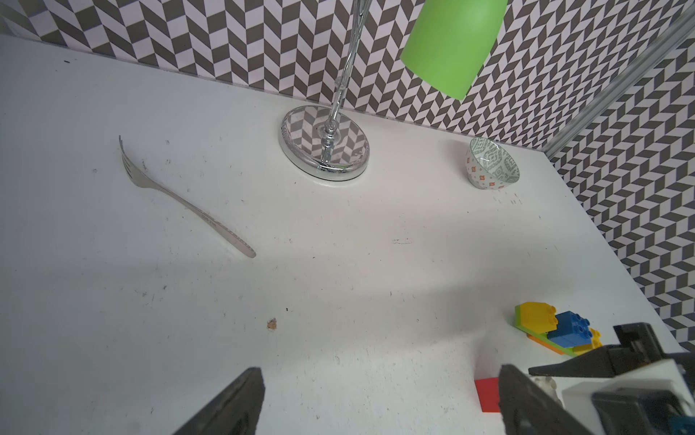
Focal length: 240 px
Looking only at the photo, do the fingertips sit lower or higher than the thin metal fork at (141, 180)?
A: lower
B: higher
A
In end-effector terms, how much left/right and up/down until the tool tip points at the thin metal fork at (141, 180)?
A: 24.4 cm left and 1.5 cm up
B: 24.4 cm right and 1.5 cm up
A
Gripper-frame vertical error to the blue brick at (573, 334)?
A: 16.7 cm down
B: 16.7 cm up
A
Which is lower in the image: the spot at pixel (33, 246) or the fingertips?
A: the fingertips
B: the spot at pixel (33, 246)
A
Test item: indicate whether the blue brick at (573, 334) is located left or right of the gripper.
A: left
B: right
B
